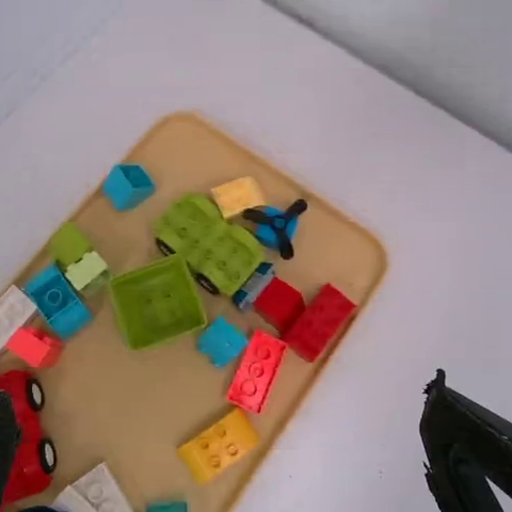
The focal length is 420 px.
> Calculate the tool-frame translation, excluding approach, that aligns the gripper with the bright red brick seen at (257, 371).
0.03 m right, 0.17 m down
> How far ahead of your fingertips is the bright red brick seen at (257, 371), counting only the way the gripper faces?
0.20 m
